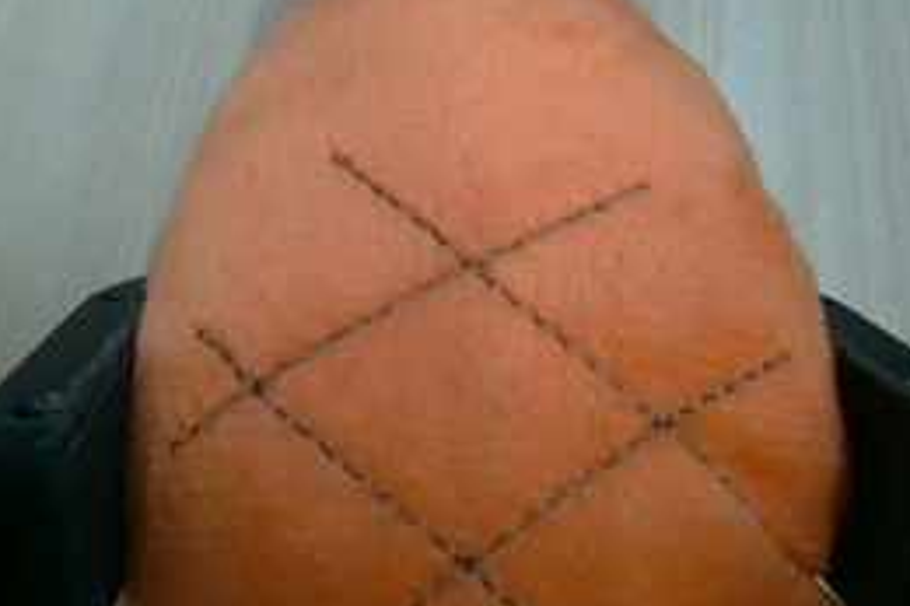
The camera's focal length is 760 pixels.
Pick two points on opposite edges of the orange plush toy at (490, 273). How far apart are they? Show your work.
Physical size ≈ 6.2 cm
Edges: (152, 273), (810, 273)
Size in the image = 810 − 152 = 658 px
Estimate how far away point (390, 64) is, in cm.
6.9
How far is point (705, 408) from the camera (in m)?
0.062
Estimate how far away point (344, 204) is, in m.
0.066
